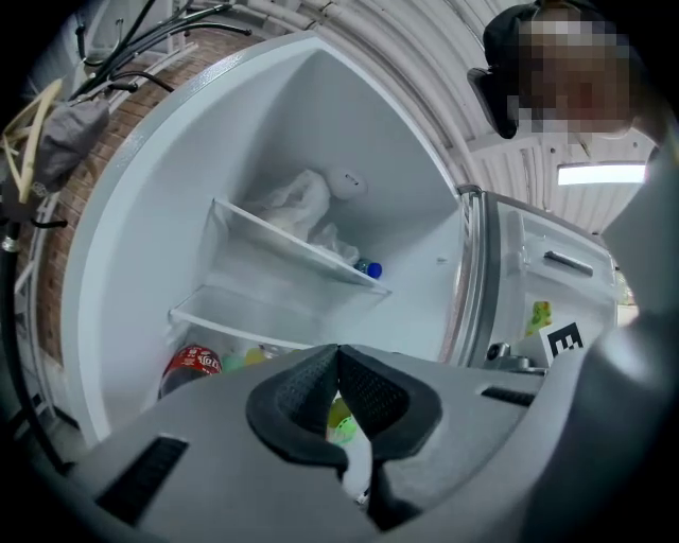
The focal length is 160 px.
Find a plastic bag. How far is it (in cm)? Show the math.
Position in the image: (295, 208)
Edges: (280, 189), (320, 218)
Span in the image = √((320 − 280)² + (218 − 189)²) = 49 px
Physical span ≈ 11.8 cm
Depth = focal length × physical span ÷ span in the image = 160 × 11.8 ÷ 49 = 38.5 cm
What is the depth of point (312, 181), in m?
0.34
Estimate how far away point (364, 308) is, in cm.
45.4
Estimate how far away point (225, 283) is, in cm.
42.3
